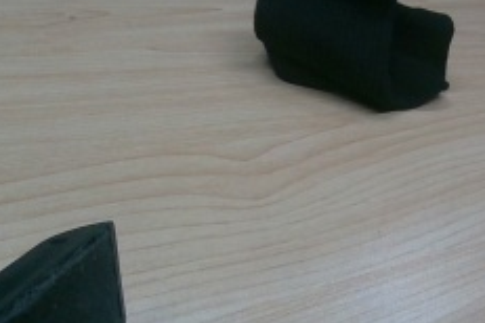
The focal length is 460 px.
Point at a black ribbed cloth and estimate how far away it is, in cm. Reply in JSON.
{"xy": [355, 45], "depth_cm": 22.9}
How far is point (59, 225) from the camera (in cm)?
16.4
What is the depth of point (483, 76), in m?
0.29
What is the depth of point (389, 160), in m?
0.21
